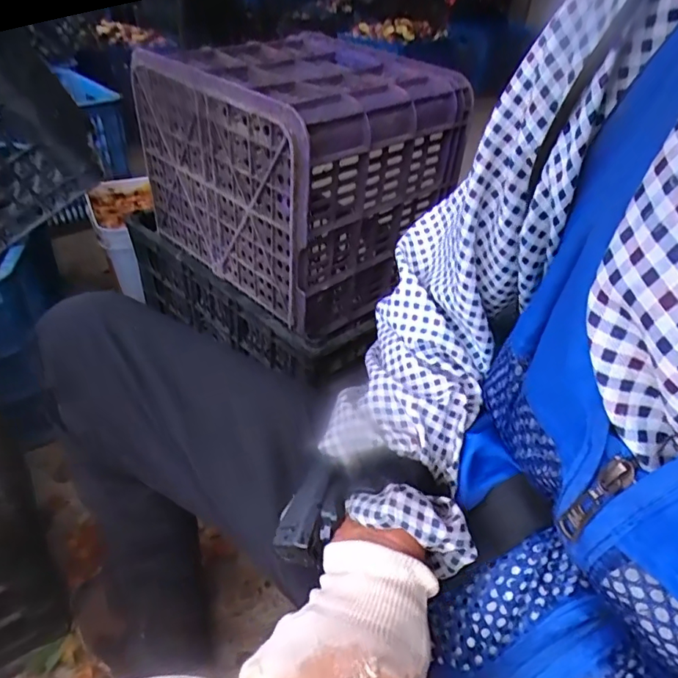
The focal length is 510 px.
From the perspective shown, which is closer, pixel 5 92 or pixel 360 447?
pixel 360 447

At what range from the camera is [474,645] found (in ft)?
0.898

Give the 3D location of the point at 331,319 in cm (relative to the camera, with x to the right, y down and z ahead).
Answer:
(-1.1, -2.7, 72.1)

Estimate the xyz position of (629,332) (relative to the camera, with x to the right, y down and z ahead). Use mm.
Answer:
(87, -2, 153)

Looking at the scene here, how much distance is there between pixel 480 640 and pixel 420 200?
1.964 feet

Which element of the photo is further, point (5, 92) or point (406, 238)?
point (5, 92)

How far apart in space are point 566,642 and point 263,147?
1.678 feet

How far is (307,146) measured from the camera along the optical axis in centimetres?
51.8

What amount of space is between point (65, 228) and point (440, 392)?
49.09 inches

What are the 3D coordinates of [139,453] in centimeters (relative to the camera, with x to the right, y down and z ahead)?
(-15.9, 9.1, 40.5)

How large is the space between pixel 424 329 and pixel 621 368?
0.607 ft

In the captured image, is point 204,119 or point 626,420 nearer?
point 626,420

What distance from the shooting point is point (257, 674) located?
0.222m

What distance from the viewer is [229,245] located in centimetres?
70.9

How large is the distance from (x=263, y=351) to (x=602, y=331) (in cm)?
62.9

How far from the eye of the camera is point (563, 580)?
0.263 metres

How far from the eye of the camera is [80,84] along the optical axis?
121.5 cm

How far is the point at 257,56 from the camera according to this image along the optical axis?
0.753 m

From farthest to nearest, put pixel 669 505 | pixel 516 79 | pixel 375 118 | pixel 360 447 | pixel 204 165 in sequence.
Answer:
pixel 204 165
pixel 375 118
pixel 360 447
pixel 516 79
pixel 669 505

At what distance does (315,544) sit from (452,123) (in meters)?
0.587

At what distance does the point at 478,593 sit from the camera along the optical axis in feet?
0.923

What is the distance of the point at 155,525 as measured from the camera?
1.559 ft

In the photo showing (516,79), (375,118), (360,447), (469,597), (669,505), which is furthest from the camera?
(375,118)
